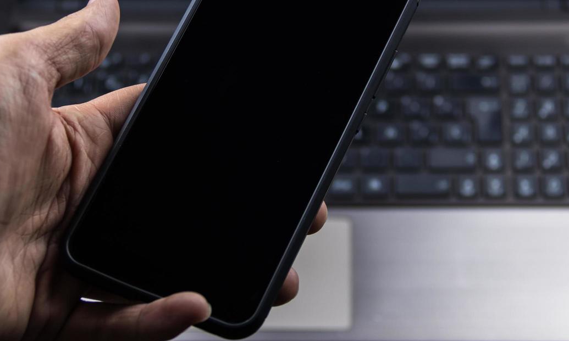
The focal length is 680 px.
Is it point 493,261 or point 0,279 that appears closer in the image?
point 0,279

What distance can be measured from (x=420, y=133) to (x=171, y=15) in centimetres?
20

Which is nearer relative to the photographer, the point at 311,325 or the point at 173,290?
the point at 173,290

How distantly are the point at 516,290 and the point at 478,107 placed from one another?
129 mm

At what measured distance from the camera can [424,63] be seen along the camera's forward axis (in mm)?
487

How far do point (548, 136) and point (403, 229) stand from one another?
119 millimetres

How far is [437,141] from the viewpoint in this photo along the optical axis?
0.46m

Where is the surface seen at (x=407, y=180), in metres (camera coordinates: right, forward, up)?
(0.08, 0.45, -0.01)

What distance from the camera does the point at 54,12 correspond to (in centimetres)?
50

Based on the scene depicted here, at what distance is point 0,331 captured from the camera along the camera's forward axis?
0.34 metres

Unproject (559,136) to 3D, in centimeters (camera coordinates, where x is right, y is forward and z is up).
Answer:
(19, 45, 2)

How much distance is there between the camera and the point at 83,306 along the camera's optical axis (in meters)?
0.36

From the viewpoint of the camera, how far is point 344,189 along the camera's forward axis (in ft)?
1.49

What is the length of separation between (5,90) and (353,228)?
228 mm

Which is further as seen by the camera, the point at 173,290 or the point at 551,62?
the point at 551,62

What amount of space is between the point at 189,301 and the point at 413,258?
17 centimetres

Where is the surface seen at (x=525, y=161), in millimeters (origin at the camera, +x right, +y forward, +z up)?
(161, 449, 6)

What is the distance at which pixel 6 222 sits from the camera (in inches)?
13.3

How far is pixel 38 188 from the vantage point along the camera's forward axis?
14.0 inches

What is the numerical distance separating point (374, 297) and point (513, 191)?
12cm

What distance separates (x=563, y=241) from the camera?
43 centimetres
